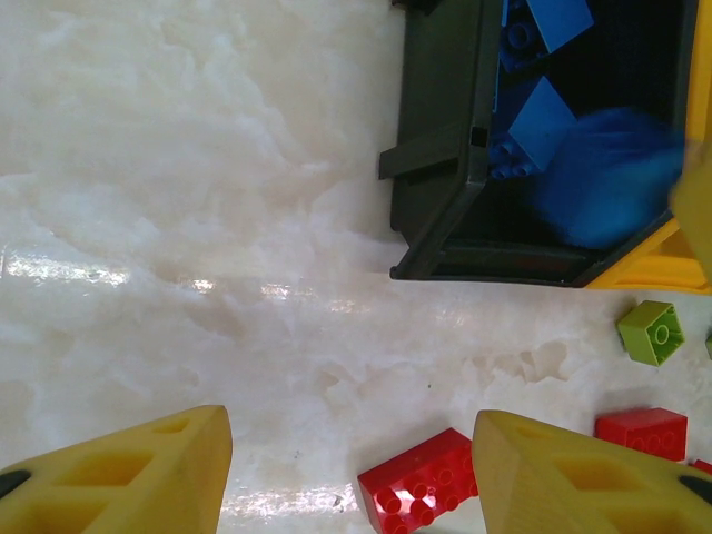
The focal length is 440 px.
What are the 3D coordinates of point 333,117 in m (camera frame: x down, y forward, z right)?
(-0.077, 0.219, -0.008)

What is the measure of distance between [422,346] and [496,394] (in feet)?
0.21

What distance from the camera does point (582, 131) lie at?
22.3 centimetres

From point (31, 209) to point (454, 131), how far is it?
0.556ft

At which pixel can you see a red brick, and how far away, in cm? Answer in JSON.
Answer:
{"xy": [423, 484], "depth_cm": 22.7}

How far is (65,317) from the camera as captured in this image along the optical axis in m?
0.18

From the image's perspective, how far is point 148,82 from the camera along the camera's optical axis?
0.613 feet

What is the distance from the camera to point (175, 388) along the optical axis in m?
0.20

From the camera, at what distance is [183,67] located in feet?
0.63

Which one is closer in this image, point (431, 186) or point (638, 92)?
point (431, 186)

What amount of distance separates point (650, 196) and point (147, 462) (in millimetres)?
221

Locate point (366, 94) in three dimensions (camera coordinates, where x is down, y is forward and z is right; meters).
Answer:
(-0.091, 0.225, 0.009)

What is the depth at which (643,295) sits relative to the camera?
1.031 ft

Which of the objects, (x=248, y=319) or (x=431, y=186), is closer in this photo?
(x=431, y=186)

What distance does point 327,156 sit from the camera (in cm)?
21.9

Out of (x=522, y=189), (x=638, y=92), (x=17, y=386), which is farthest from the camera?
(x=522, y=189)

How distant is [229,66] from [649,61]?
20.0 cm

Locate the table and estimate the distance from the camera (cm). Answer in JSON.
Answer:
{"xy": [167, 223], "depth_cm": 19.3}

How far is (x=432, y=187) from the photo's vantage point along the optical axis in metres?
0.19
